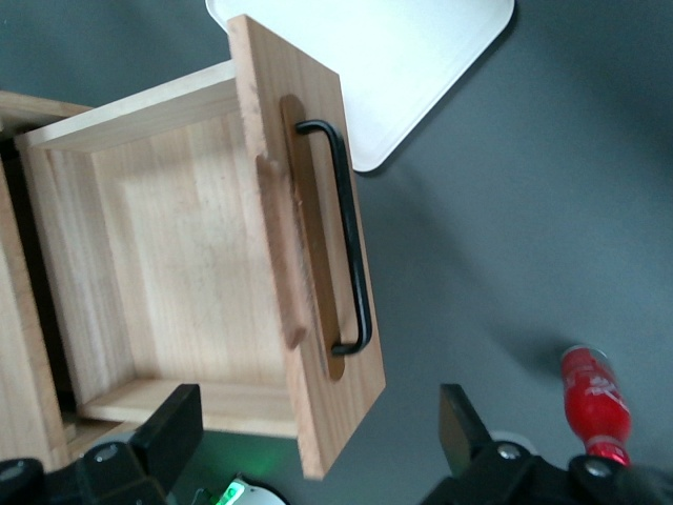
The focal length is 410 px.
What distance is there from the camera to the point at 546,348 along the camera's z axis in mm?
484

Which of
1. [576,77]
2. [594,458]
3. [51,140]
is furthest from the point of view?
[576,77]

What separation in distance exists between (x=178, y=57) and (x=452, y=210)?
0.506 meters

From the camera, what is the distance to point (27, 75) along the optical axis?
2.710ft

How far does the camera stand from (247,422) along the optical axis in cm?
33.0

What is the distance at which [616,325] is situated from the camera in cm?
44.9

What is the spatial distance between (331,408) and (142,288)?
27.8 centimetres

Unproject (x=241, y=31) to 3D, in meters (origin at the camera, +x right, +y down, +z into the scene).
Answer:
(-0.062, -0.138, 0.249)

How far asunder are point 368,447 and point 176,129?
1.689 ft

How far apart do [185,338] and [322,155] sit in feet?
0.845

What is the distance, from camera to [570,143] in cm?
44.0

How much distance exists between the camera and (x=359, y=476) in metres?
0.631

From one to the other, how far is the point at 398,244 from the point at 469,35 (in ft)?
0.862

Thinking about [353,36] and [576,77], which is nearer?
[576,77]

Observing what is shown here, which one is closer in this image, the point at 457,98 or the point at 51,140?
the point at 51,140

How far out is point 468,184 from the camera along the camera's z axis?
1.614 ft

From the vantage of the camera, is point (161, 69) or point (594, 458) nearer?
point (594, 458)

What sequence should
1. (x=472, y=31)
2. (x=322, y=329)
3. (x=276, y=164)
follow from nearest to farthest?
(x=276, y=164)
(x=322, y=329)
(x=472, y=31)

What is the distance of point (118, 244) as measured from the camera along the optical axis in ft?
1.497

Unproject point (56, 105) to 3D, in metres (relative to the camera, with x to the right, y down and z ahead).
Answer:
(-0.285, -0.147, 0.401)

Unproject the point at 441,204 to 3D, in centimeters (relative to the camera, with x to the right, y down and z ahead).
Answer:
(12.5, -6.1, 51.0)

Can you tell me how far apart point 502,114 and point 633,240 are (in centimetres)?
19.7

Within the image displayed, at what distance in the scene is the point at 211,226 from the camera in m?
0.402
